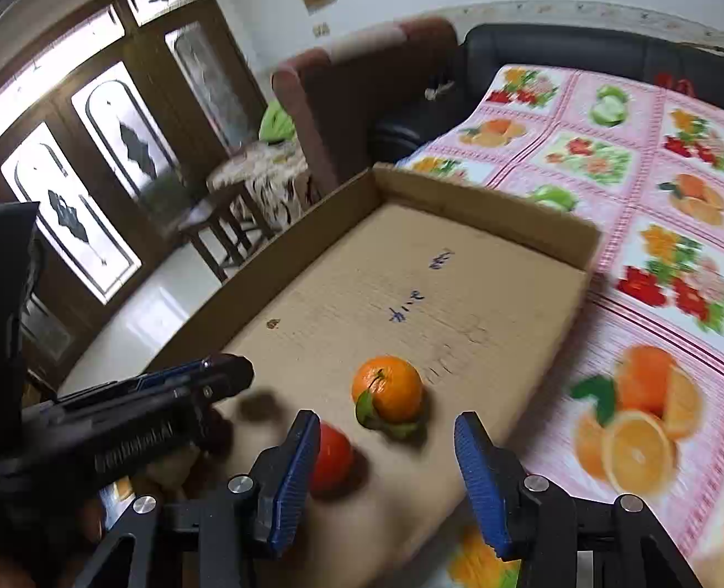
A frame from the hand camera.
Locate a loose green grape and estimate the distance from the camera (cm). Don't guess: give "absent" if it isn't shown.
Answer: absent
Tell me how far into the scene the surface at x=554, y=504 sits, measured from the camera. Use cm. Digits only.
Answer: 5.9
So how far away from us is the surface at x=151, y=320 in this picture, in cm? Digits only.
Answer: 211.4
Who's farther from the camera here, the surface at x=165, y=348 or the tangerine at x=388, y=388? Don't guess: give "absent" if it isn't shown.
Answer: surface at x=165, y=348
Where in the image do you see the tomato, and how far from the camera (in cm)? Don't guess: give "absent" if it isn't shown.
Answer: x=330, y=457, 13.9 cm
